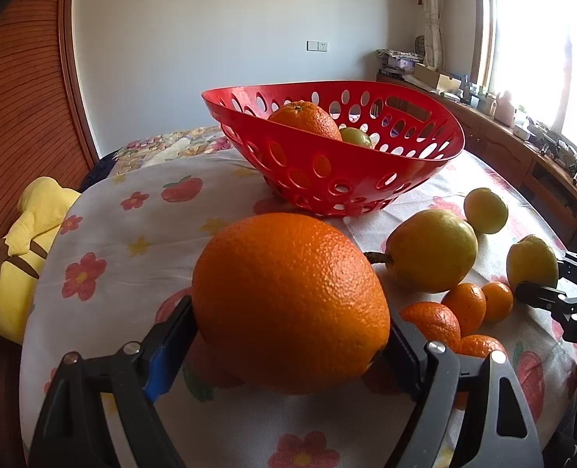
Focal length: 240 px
Q: If you measured from the camera, would the spot at (157, 127) or the spot at (257, 288) be closer?
A: The spot at (257, 288)
Q: How far back from the lens is the spot at (384, 168) in centimetres?
A: 12.7 centimetres
Q: Quick one: the spot at (159, 231) or the spot at (240, 45), which is farther out from the camera?
A: The spot at (240, 45)
Q: Depth to the spot at (243, 177), please. (in centimetres)
A: 26.5 centimetres
